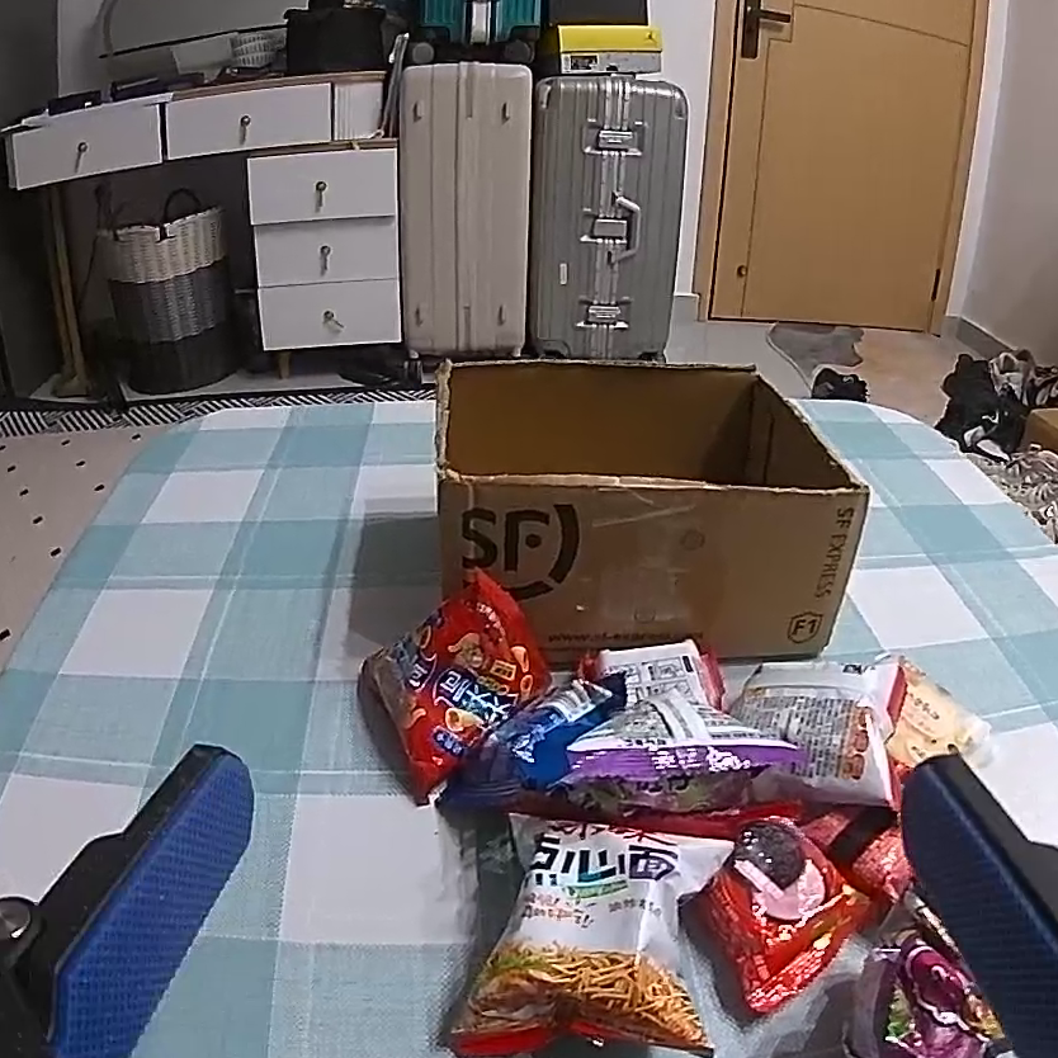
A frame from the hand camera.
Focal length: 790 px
**In this image, is the cardboard box narrower than 12 cm?
a) No
b) Yes**
a)

**If I drew a straight line from the purple candy bag at (917,1054) to the cardboard box at (655,509), how long would it be?
a) 48 cm
b) 29 cm**
b)

